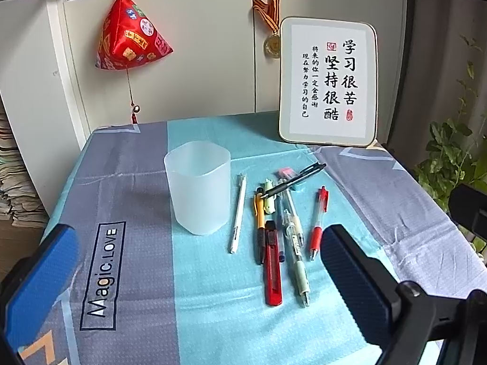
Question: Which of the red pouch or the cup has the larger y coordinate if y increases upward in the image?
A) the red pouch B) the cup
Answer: A) the red pouch

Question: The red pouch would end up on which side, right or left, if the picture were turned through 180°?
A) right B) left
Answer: A) right

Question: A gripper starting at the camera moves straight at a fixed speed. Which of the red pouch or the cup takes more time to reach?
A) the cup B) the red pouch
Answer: B) the red pouch

